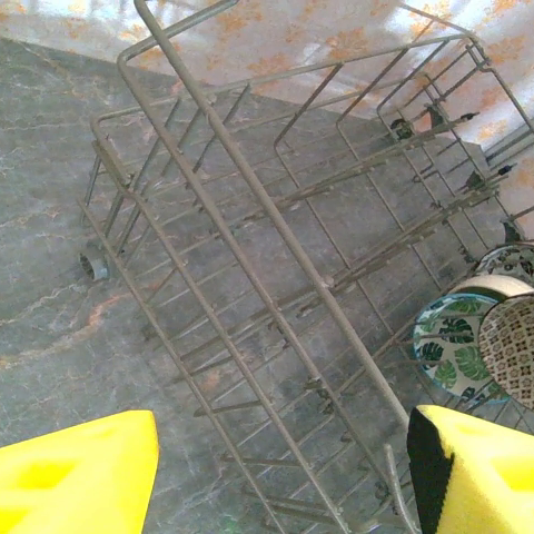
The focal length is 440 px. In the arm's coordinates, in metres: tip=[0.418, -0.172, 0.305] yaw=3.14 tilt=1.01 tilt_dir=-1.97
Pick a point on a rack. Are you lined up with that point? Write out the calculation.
Rack: at (315, 236)
Spot straight below the gripper: (84, 463)
Gap right in the image ≈ 0.211 m
Gap up in the image ≈ 0.243 m
Image right, in the arm's axes = (cos(yaw), sin(yaw)) = (cos(3.14), sin(3.14)) = (-1.000, 0.002)
Image up, in the arm's axes = (-sin(yaw), cos(yaw)) = (-0.002, -1.000)
Move = gap right * image right + gap up * image up = 0.211 * (-1.000, 0.002) + 0.243 * (-0.002, -1.000) = (-0.211, -0.243) m
New position = tip + move = (0.418, -0.172) + (-0.211, -0.243) = (0.207, -0.415) m
Length of the move = sqrt((-0.211)^2 + (-0.243)^2) = 0.322 m
Lined up (within 0.02 m)? 0.322 >= 0.02, so no
